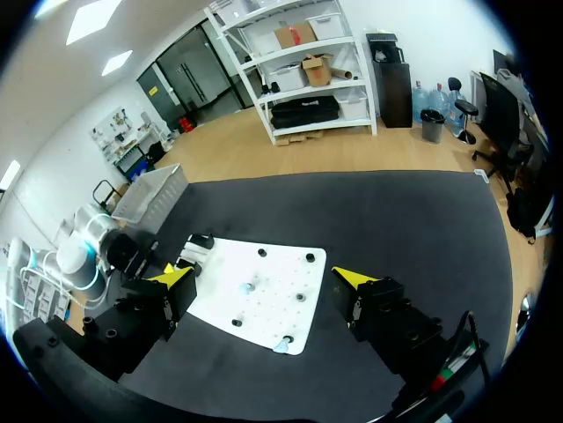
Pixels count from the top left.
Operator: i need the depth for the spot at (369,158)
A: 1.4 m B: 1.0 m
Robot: A
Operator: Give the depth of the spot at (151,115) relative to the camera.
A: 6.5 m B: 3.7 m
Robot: B
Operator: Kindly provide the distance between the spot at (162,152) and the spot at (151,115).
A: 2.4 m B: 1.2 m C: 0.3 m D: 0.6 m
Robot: B
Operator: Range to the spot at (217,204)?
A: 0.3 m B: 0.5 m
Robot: B
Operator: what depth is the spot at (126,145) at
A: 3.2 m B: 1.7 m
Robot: A
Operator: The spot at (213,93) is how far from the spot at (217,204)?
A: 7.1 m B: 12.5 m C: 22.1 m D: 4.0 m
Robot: D
